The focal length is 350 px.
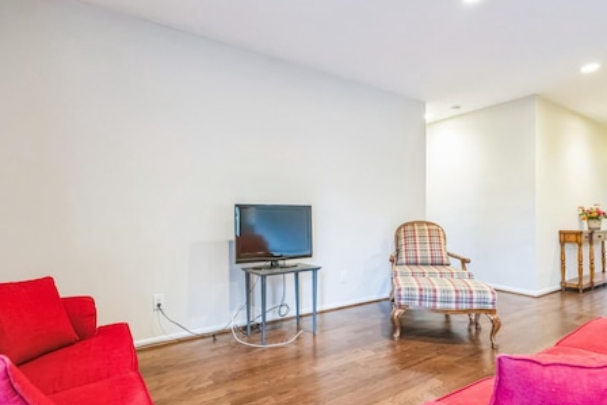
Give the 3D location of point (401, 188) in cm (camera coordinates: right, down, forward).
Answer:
(121, -16, 422)

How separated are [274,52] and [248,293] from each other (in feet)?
7.12

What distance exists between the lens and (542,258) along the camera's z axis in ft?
14.0

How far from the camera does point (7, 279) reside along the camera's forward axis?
2222mm

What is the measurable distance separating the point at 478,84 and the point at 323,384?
363 centimetres

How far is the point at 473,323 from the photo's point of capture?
10.1 ft

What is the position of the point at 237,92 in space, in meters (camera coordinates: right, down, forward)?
(-0.57, -0.96, 3.10)

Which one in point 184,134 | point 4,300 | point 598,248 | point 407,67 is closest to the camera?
point 4,300

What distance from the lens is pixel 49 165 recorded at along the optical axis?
7.78 ft

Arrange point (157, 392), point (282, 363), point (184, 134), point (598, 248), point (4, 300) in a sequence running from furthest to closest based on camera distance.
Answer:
1. point (598, 248)
2. point (184, 134)
3. point (282, 363)
4. point (157, 392)
5. point (4, 300)

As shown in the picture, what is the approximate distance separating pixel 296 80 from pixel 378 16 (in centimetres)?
104

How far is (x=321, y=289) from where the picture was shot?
3.56 meters

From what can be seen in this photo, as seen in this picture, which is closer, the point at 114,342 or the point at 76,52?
the point at 114,342

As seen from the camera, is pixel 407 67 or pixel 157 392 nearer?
pixel 157 392

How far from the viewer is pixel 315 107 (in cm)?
356

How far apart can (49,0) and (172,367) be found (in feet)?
8.57

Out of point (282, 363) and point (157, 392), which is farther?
point (282, 363)

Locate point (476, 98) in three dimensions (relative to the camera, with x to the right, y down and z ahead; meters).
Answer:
(2.22, -1.33, 4.42)

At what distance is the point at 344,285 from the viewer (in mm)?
3726

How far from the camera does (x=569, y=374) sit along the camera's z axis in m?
0.65

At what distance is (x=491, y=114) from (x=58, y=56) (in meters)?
4.84

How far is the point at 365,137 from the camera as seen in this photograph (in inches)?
155

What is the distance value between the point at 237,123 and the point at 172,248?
1200mm
